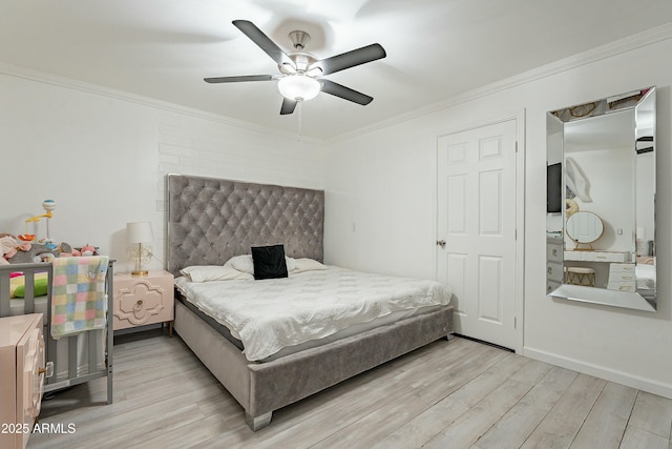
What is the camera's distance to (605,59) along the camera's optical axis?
240cm

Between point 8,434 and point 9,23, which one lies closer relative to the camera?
point 8,434

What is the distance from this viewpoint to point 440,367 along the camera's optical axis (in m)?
2.59

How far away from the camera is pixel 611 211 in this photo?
235 centimetres

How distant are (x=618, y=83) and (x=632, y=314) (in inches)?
67.9

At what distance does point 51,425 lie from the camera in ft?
5.90

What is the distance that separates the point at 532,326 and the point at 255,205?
3.34m

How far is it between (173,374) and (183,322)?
60 centimetres

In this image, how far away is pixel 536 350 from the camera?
8.96ft

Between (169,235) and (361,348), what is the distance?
2511 millimetres

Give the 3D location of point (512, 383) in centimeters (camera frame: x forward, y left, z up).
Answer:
(232, -132, -118)

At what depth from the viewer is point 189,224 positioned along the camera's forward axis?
141 inches

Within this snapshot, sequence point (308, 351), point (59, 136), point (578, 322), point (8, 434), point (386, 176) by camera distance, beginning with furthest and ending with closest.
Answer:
point (386, 176) > point (59, 136) > point (578, 322) > point (308, 351) > point (8, 434)

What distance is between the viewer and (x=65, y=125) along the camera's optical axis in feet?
9.88

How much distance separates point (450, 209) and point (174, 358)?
3.04 m

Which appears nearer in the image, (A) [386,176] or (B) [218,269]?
(B) [218,269]

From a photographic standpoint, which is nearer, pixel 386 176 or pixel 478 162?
pixel 478 162

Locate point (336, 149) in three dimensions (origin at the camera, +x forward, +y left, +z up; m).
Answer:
(4.79, -0.01, 1.15)

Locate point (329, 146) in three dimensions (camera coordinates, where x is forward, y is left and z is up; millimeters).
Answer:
(4930, 108, 1231)

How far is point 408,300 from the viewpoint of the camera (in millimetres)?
2770

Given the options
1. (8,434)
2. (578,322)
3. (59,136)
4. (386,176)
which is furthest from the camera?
(386,176)

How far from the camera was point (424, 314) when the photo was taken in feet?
9.59

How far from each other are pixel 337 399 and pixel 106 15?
117 inches
